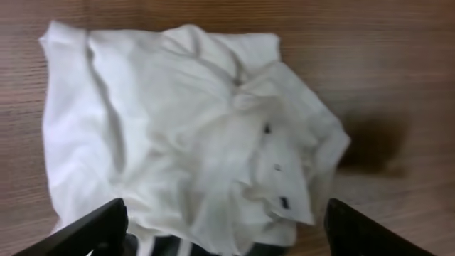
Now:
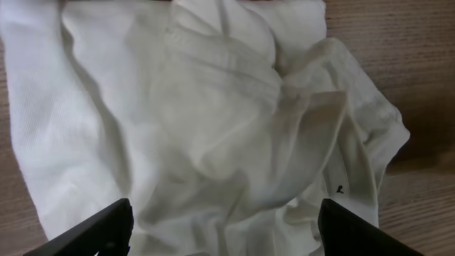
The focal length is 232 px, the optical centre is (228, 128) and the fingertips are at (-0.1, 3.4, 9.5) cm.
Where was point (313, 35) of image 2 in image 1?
[267, 59]
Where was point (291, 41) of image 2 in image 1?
[251, 63]
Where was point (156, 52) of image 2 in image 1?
[149, 65]
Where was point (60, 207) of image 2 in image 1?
[67, 181]
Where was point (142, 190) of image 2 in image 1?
[132, 170]
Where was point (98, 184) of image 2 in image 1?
[100, 160]
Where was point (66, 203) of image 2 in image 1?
[73, 178]
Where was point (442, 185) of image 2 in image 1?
[390, 189]
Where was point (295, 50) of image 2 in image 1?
[254, 69]
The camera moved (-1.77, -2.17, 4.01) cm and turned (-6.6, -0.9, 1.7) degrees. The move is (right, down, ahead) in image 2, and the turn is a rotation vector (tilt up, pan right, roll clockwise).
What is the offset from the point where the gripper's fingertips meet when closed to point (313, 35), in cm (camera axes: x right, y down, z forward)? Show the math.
Match in image 1: (267, 59)
Lens distortion: small
Without the rotation = (267, 59) rotated by (6.6, 0.9, -1.7) degrees = (270, 27)
Parallax in x = 270 − 313 = -43 px
Pixels from centre = 270 − 228 = 42 px
Depth = (focal length × move right − pixels from centre × move ahead) ÷ parallax = (232 × (-1.77) − 42 × 4.01) ÷ (-43) = (-410.64 − 168.42) ÷ (-43) = -579.06 ÷ (-43) = 13.5 cm
Right of the camera = (x − centre x) × depth ÷ focal length = (313 − 228) × 13.5 ÷ 232 = 4.9 cm
Down from the camera = (y − centre y) × depth ÷ focal length = (35 − 128) × 13.5 ÷ 232 = -5.4 cm
From the fingertips = (right, down, depth) − fingertips = (4.9, -5.4, 13.5) − (-0.1, 3.4, 9.5) = (5.0, -8.8, 4.0) cm
Between the fingers? no
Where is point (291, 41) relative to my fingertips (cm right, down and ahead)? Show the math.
Match in image 1: (251, 63)
Lens distortion: small
Without the rotation = (251, 63) rotated by (6.6, 0.9, -1.7) degrees = (253, 32)
Parallax in x = 253 − 291 = -38 px
Pixels from centre = 253 − 228 = 25 px
Depth = (focal length × move right − pixels from centre × move ahead) ÷ parallax = (232 × (-1.77) − 25 × 4.01) ÷ (-38) = (-410.64 − 100.25) ÷ (-38) = -510.89 ÷ (-38) = 13.4 cm
Right of the camera = (x − centre x) × depth ÷ focal length = (291 − 228) × 13.4 ÷ 232 = 3.6 cm
Down from the camera = (y − centre y) × depth ÷ focal length = (41 − 128) × 13.4 ÷ 232 = -5.0 cm
From the fingertips = (right, down, depth) − fingertips = (3.6, -5.0, 13.4) − (-0.1, 3.4, 9.5) = (3.7, -8.4, 3.9) cm
Between the fingers? no
